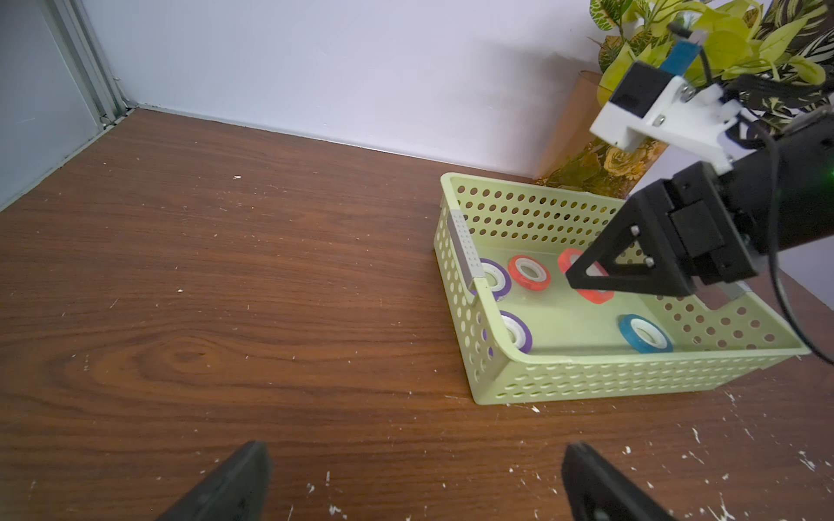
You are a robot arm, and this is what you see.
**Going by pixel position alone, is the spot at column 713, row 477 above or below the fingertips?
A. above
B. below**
B. below

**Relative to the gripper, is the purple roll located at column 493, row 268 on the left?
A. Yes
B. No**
B. No

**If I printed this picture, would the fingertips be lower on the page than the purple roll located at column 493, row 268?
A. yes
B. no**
A. yes

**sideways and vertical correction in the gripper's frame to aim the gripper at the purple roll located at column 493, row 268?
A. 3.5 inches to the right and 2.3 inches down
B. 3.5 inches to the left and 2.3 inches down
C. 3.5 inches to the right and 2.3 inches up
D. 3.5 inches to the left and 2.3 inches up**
A. 3.5 inches to the right and 2.3 inches down

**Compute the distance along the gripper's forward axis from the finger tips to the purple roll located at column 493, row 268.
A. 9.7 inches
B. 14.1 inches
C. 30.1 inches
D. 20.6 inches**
A. 9.7 inches

